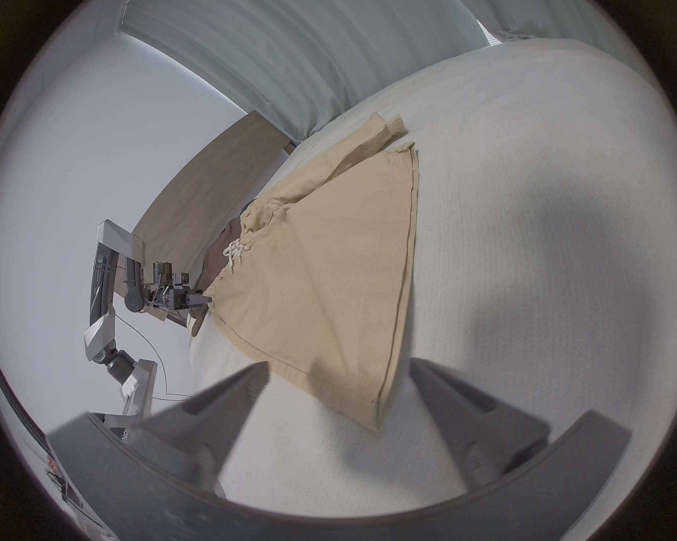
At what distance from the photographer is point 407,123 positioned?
0.230 meters

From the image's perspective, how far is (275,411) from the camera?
0.120m

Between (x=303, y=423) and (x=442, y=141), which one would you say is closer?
(x=303, y=423)

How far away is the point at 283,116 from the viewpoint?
3.497 ft

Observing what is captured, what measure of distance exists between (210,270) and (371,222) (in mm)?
553

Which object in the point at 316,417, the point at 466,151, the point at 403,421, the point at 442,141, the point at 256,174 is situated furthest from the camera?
the point at 256,174

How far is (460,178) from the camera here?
0.113 meters

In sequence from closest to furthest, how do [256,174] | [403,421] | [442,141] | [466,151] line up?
[403,421], [466,151], [442,141], [256,174]

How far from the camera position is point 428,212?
12.1 centimetres

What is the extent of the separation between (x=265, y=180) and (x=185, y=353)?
122.1 centimetres

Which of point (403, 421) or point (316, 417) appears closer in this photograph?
point (403, 421)

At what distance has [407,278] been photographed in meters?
0.106

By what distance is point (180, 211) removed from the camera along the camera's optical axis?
0.785 meters

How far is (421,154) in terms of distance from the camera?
6.35 inches

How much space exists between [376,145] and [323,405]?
11.14 inches

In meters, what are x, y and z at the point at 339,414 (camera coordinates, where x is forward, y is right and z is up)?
(0.090, 0.001, -0.083)

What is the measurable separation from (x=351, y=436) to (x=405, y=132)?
329 millimetres

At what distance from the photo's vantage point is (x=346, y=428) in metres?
0.083

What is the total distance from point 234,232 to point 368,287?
0.595 meters

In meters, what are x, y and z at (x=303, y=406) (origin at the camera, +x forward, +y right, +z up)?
(0.108, -0.023, -0.093)

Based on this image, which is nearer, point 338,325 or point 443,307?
point 443,307

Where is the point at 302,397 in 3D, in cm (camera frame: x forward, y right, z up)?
(11.3, -2.5, -8.9)

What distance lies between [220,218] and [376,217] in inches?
43.16
